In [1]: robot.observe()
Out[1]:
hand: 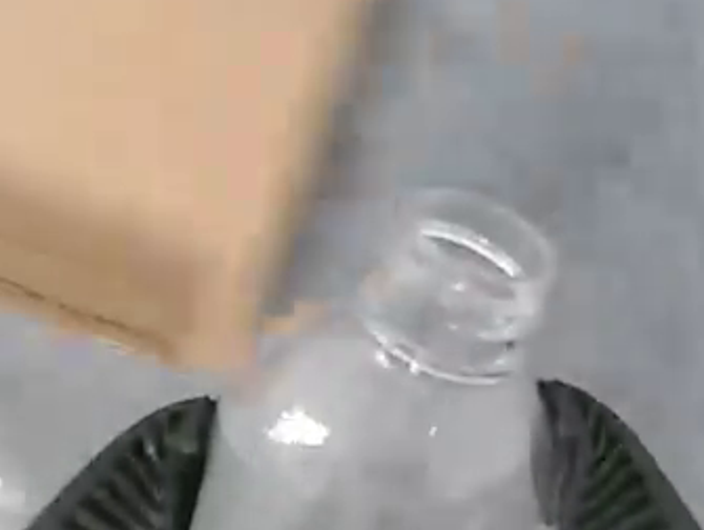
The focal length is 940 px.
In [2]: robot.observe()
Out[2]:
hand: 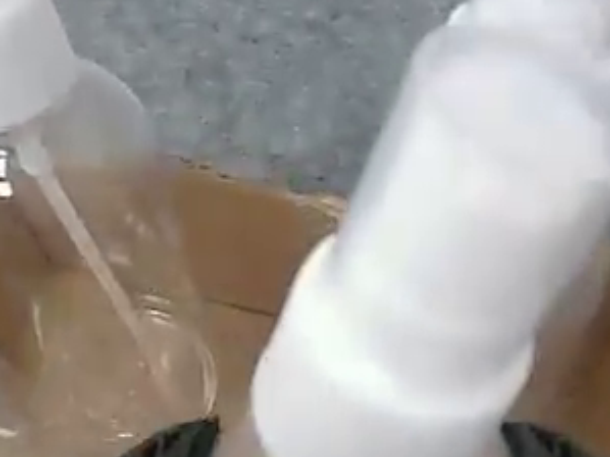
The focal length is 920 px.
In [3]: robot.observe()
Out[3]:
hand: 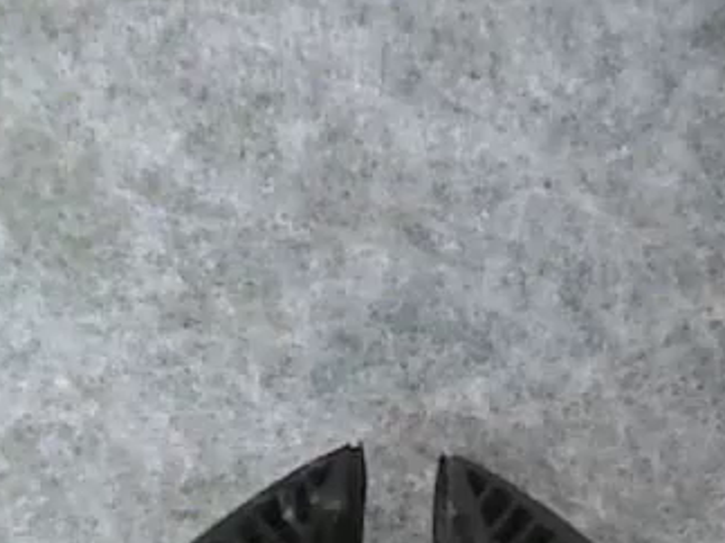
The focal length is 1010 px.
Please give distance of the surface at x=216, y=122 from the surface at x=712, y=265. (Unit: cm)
Roughly 7.3 centimetres in a straight line.
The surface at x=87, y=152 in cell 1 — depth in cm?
Maybe 27.9 centimetres.
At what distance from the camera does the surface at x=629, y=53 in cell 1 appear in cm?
Roughly 27.6 centimetres.
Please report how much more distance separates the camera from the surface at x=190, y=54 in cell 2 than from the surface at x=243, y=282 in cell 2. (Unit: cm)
by 7.8 centimetres
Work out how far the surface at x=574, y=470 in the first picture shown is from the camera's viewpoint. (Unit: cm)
About 11.3 centimetres from the camera.
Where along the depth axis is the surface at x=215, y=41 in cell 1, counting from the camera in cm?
The camera is 28.5 centimetres from the surface at x=215, y=41 in cell 1.
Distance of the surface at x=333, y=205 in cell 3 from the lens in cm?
The camera is 14.3 centimetres from the surface at x=333, y=205 in cell 3.
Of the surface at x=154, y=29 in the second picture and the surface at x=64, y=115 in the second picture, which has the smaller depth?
The surface at x=64, y=115 in the second picture is nearer the lens.
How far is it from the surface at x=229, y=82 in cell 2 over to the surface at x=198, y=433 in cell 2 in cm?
About 22.1 centimetres, straight-line.
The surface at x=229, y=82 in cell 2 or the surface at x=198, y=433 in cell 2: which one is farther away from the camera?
My answer is the surface at x=229, y=82 in cell 2.
